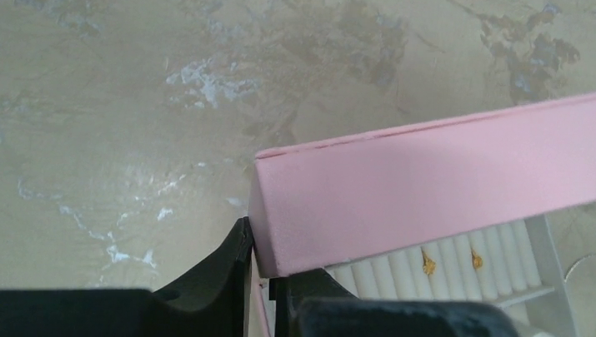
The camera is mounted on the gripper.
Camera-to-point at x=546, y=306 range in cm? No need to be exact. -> Depth: 31 cm.
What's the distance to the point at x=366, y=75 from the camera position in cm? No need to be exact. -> Estimated at 35 cm.
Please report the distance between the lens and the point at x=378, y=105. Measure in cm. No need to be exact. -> The point at x=378, y=105 sits about 35 cm away.
